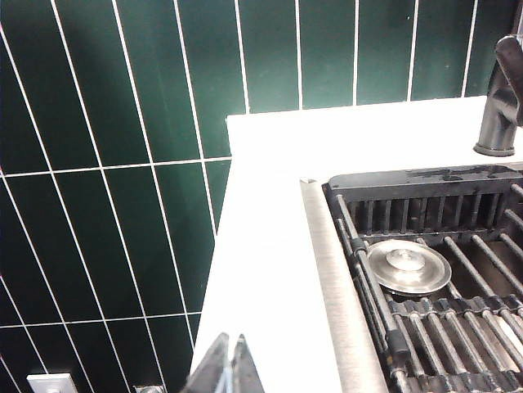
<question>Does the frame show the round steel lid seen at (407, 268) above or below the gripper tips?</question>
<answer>The round steel lid seen at (407, 268) appears above the gripper tips in the frame.</answer>
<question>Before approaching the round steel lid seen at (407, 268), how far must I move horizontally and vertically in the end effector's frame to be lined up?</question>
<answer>It's 144 millimetres to the right and 160 millimetres down in the gripper's frame.</answer>
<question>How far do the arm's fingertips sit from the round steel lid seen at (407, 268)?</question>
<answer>Around 312 millimetres, I'd say.</answer>
